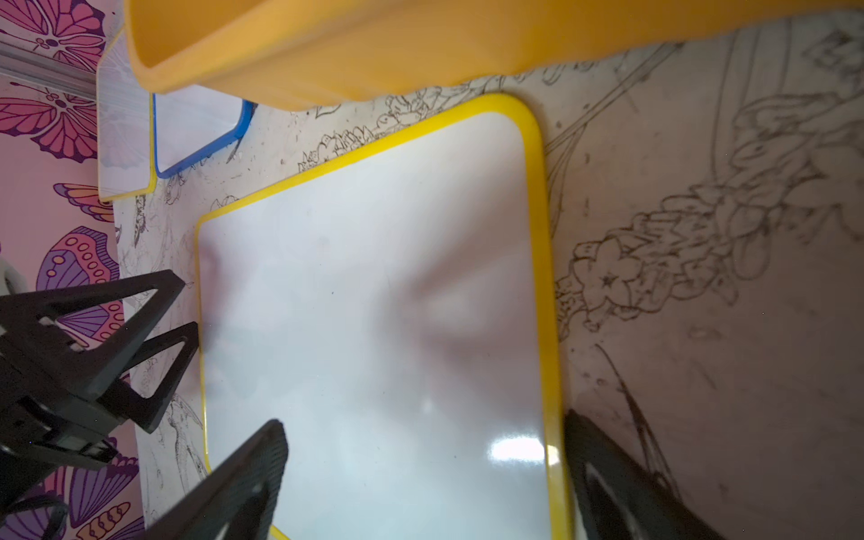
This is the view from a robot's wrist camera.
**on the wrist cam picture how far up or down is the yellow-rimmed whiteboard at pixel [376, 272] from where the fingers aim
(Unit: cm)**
1.9 up

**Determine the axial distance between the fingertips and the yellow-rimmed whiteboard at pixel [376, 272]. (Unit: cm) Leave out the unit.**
6.8

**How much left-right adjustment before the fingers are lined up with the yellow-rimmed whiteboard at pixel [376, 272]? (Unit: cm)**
2.5 left

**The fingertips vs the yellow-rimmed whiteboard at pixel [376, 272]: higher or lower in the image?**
lower

